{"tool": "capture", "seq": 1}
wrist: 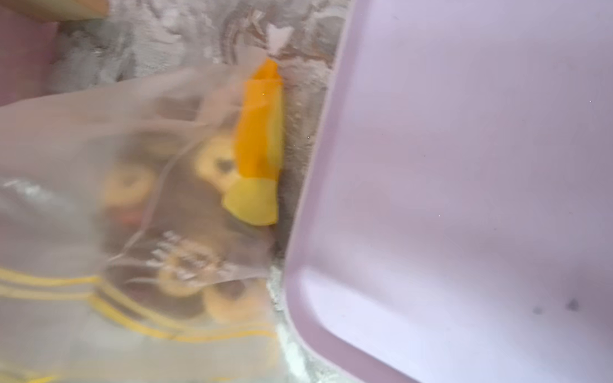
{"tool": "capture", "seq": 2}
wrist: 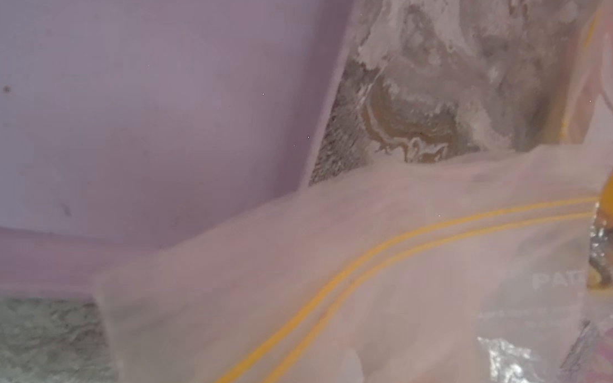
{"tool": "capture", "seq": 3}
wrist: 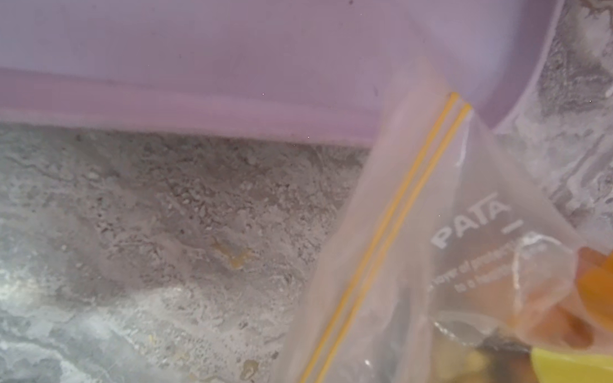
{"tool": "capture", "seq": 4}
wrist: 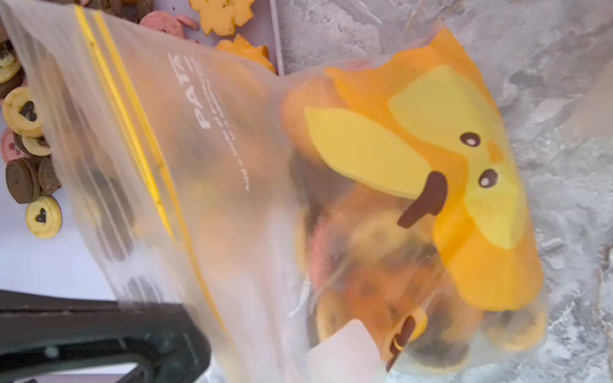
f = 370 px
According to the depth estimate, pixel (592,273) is 20.3 cm from the camera.
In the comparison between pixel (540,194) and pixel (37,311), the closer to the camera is pixel (37,311).
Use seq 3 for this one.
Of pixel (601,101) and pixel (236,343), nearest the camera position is pixel (236,343).
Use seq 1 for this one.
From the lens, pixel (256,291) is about 20.3 cm away.
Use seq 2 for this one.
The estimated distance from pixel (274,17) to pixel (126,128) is 4.8 cm.
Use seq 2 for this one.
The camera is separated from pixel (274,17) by 10.4 cm.
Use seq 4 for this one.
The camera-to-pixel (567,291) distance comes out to 20.5 cm.
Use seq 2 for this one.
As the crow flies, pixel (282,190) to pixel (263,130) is 1.7 cm.
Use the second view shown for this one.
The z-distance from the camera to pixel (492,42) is 16.8 cm.
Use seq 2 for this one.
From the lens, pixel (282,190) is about 11.3 cm away.
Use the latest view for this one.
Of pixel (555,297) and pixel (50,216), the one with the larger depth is pixel (50,216).
